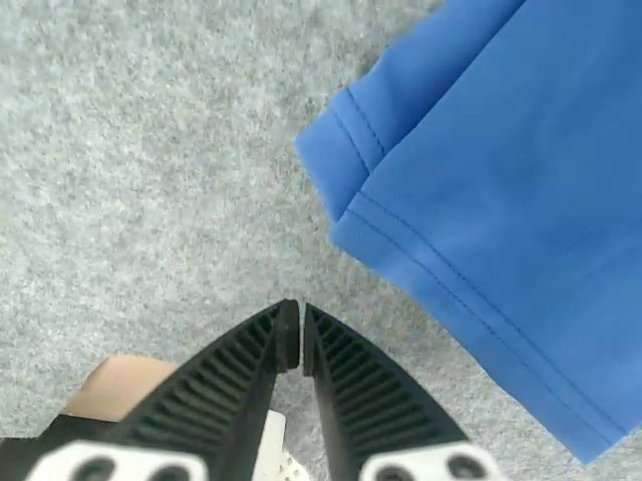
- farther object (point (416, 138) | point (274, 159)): point (274, 159)
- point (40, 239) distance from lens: 22 cm
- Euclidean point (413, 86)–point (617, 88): 6 cm
